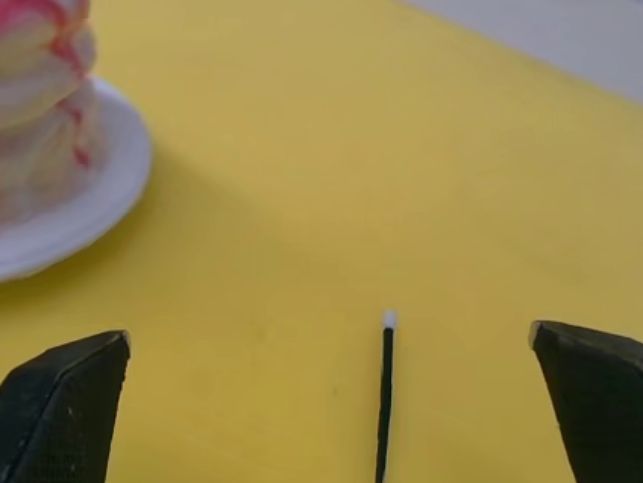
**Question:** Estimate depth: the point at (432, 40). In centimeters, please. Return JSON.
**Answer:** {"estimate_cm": 36.3}

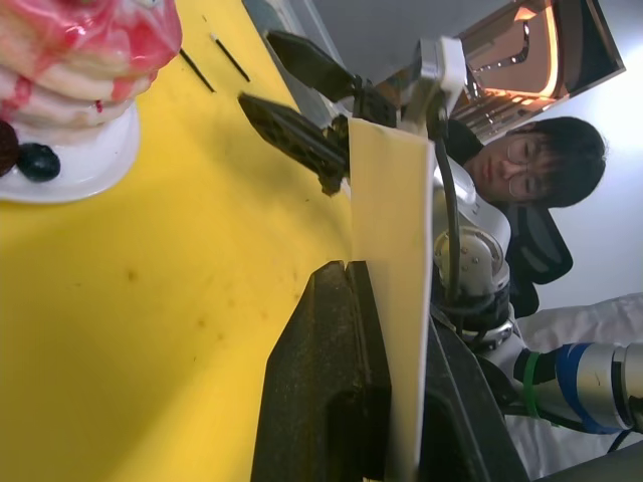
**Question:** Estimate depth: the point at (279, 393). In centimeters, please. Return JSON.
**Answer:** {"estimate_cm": 5.8}

